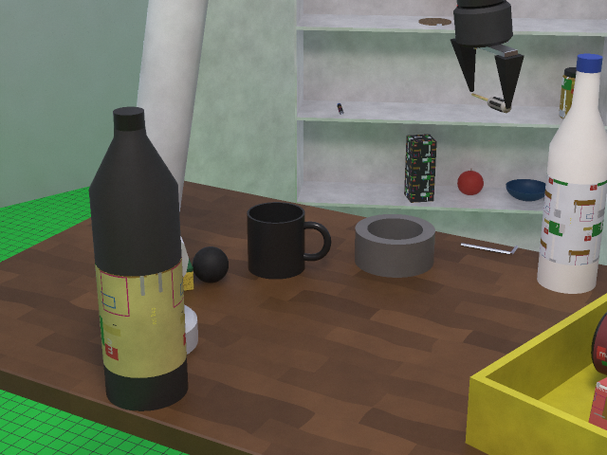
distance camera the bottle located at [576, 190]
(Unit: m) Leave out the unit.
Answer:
1.28
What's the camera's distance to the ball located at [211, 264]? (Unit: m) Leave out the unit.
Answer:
1.34
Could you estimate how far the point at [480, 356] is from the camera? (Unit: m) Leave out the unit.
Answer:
1.18
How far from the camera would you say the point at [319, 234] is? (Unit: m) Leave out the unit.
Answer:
1.52
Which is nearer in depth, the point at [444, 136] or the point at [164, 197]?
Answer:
point at [164, 197]
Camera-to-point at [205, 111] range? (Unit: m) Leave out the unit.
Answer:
2.74
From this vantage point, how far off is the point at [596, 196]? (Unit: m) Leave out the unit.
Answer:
1.29
